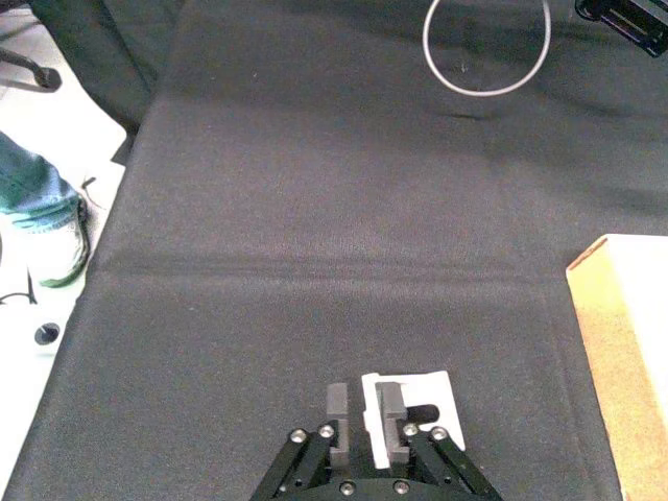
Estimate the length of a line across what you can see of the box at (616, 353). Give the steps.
Physical span: about 11.3 cm
Edge pixels: (616, 235), (616, 469)
Span in the image = 469 - 235 = 234 px
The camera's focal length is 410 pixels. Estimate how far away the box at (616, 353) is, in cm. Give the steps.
Distance from the camera = focal length * physical span / span in the image = 410 * 11.3 / 234 = 19.8 cm
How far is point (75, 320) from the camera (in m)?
0.216
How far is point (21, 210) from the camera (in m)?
0.887
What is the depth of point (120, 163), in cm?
116.2
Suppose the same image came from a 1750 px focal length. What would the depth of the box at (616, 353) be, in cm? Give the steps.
Distance from the camera = focal length * physical span / span in the image = 1750 * 11.3 / 234 = 84.5 cm
